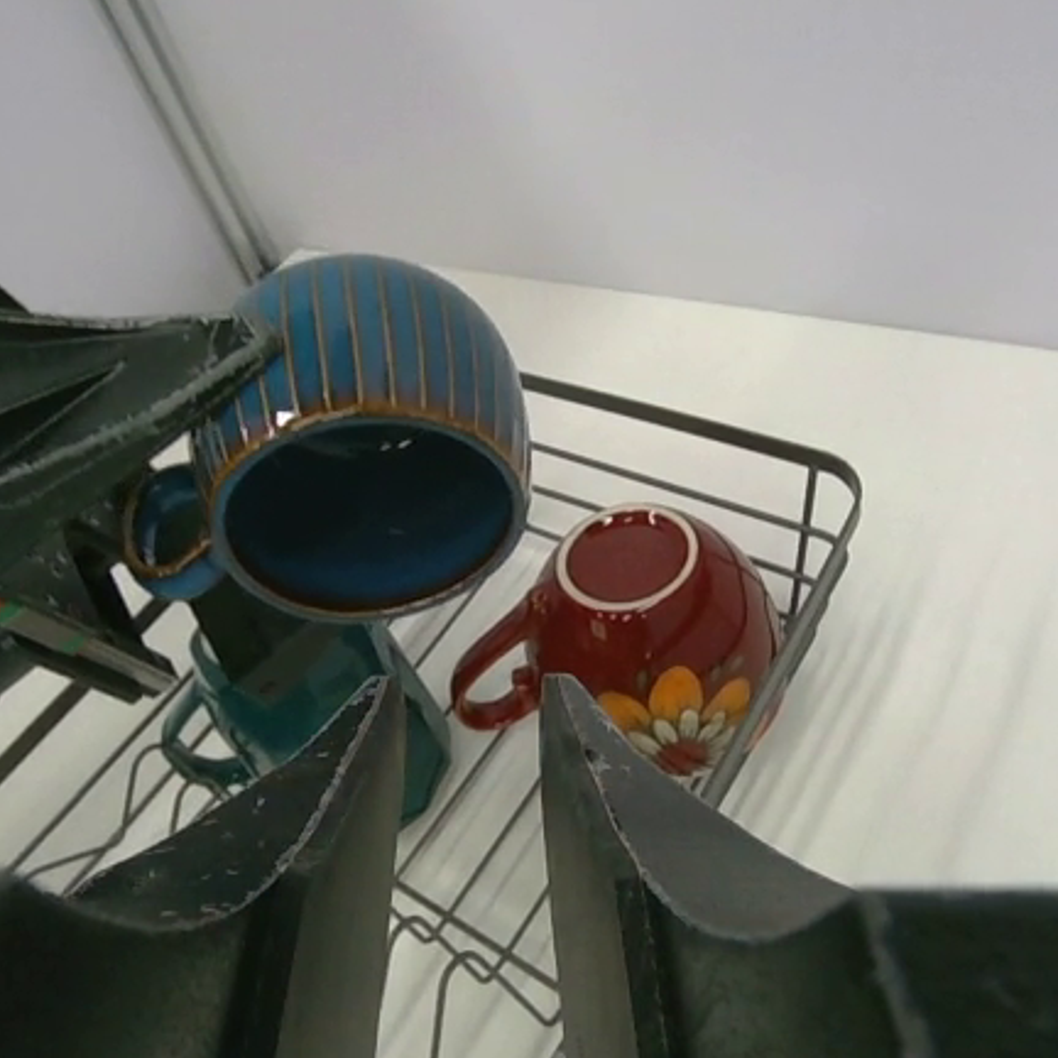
For the small dark-blue handled cup @ (361, 473) and the rack, whose distance to the camera is larger? The rack.
Does the small dark-blue handled cup @ (361, 473) stretch wider than 6 cm? Return a boolean. True
What distance separates the red cup @ (650, 606) from the camera? 35.7 cm.
